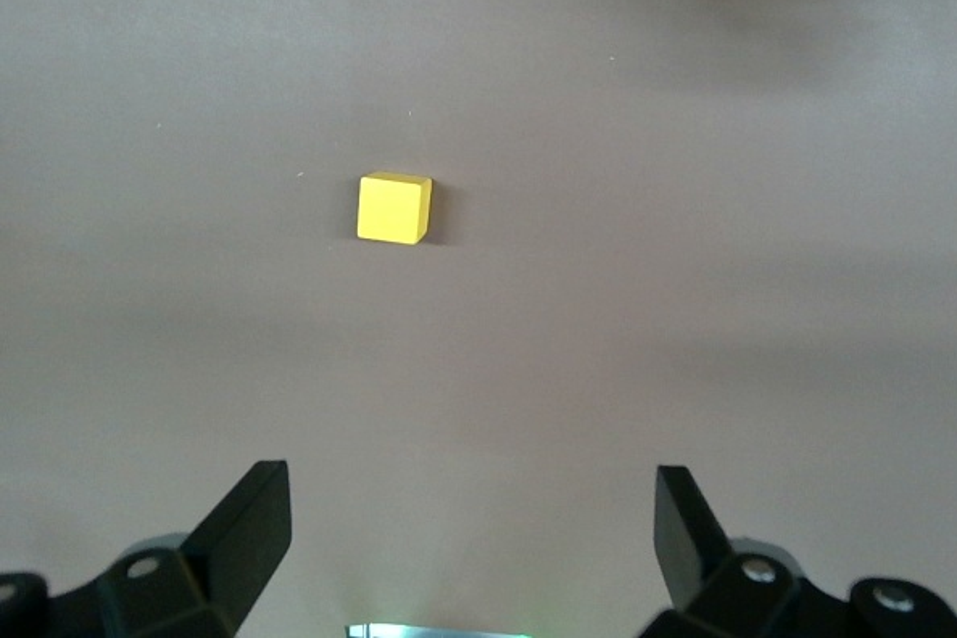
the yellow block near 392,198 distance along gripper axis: 34.1cm
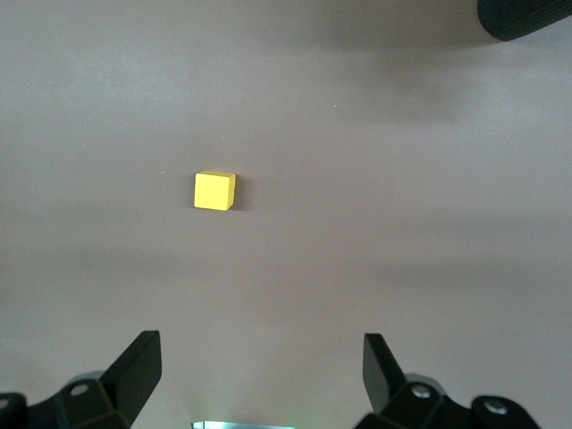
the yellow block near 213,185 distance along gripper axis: 34.1cm
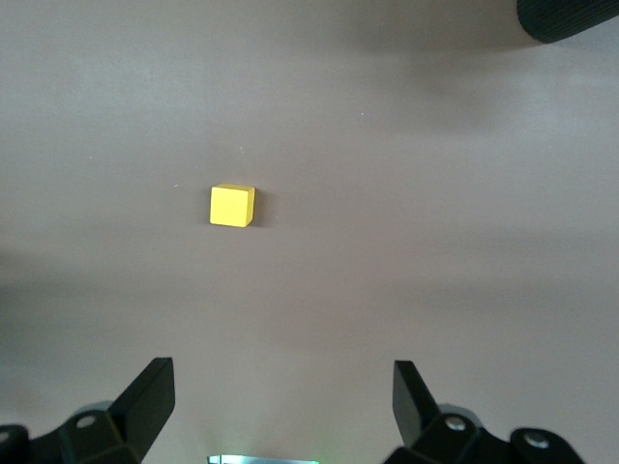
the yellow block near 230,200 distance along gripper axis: 34.0cm
